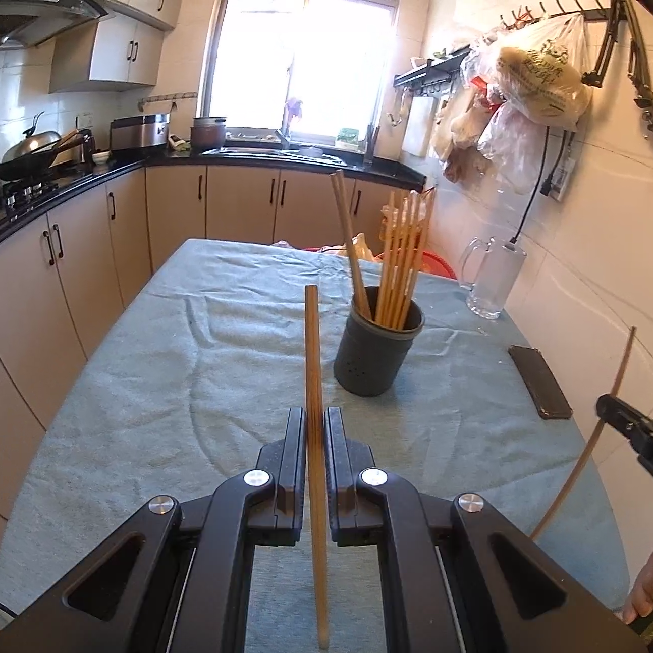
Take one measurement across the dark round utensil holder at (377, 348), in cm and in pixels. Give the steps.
Real size ≈ 7.2 cm
Edges: (342, 336), (406, 354)
Apparent size = √((406 - 342)² + (354 - 336)²) = 66 px
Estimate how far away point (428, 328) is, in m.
0.485
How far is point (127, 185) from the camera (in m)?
1.151
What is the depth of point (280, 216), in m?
1.486
